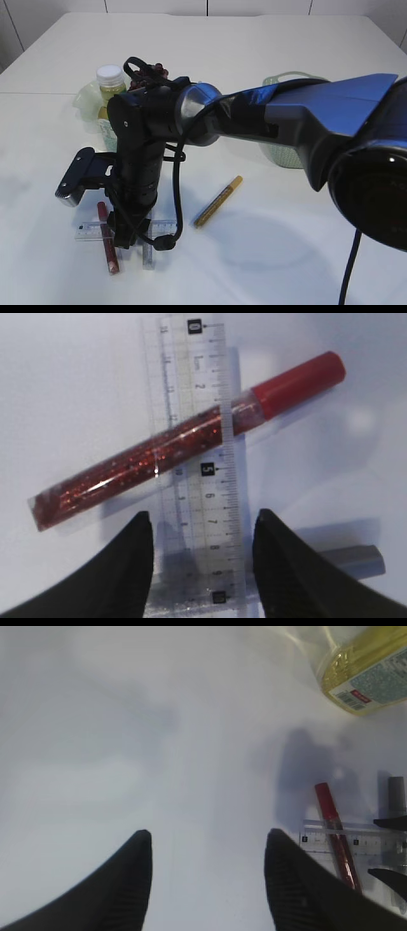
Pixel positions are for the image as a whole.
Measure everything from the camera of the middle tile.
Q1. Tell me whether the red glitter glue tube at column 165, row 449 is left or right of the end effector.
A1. Left

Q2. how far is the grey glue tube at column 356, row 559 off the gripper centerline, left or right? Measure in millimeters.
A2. Right by 61 millimeters

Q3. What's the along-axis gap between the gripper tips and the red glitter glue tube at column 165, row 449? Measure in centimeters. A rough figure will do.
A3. About 1 centimeter

